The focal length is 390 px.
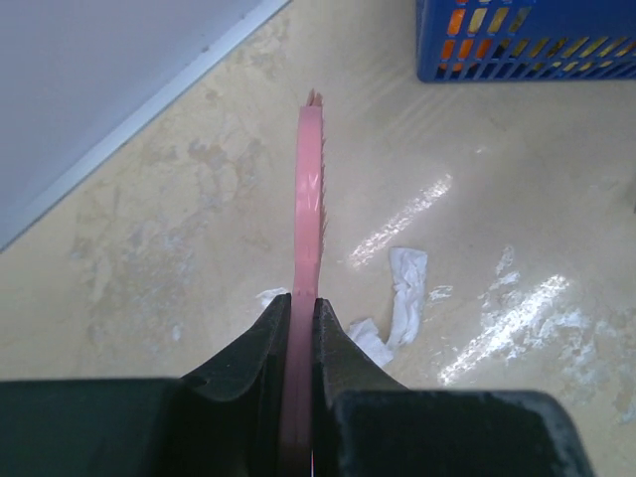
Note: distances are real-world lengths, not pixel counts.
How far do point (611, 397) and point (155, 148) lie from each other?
54.6cm

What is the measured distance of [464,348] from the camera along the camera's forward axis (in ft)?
1.286

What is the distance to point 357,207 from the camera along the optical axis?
1.363ft

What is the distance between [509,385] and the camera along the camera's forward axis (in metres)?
0.385

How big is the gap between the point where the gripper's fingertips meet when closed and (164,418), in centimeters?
11.2

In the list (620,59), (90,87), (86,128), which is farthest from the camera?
(86,128)

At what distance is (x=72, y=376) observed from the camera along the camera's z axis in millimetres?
422

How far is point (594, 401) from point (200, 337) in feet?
1.330

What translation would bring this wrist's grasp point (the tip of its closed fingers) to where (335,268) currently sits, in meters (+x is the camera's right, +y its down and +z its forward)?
(0.020, 0.004, 0.262)

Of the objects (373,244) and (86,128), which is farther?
(86,128)

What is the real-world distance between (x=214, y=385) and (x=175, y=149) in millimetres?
420

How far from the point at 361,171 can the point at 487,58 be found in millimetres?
159

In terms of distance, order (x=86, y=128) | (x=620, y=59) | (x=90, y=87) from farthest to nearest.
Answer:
(x=86, y=128) > (x=90, y=87) > (x=620, y=59)

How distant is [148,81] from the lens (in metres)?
0.445

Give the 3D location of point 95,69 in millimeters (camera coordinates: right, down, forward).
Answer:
(-234, -176, 391)

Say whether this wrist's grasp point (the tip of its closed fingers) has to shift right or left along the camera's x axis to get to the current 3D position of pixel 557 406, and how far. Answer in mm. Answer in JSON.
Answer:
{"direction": "right", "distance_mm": 29}

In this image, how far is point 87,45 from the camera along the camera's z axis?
367mm

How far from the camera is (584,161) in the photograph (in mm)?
400

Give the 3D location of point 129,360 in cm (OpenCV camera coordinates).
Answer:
(-21.2, 12.9, 41.8)

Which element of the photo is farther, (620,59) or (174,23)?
(174,23)

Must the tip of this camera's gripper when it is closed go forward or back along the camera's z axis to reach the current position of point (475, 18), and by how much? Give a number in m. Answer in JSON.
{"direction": "forward", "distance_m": 0.155}

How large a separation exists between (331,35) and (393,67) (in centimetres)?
8.0

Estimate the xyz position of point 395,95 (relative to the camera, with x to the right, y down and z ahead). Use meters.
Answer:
(0.077, -0.160, 0.424)

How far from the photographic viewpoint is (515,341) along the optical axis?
38.9cm

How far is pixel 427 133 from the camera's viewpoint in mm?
417

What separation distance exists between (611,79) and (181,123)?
46.9cm
